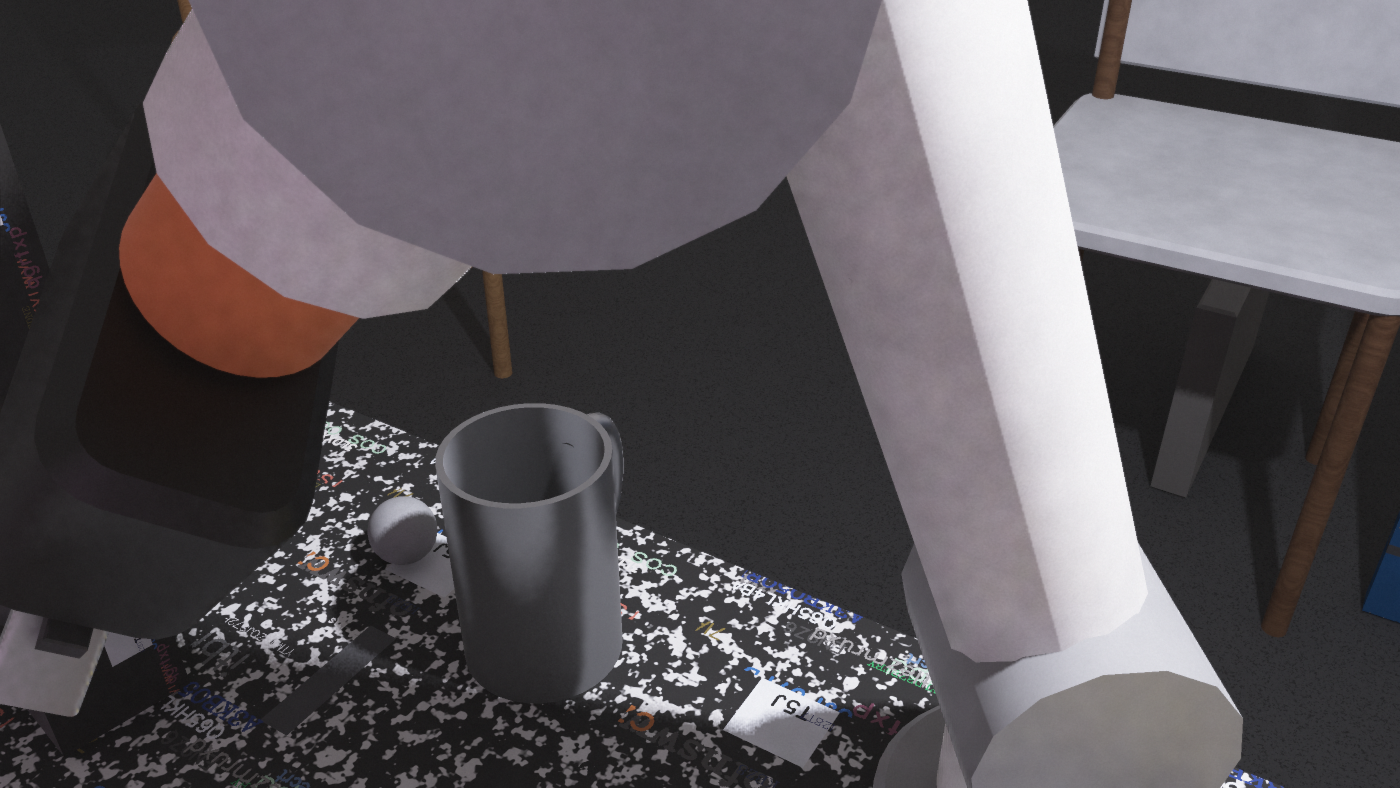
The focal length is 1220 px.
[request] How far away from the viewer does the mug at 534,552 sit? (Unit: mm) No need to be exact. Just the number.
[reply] 465
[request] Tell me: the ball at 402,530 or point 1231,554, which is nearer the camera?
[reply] ball at 402,530
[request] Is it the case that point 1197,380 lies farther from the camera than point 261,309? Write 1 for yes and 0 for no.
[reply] 1
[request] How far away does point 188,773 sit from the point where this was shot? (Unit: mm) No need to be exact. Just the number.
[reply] 481
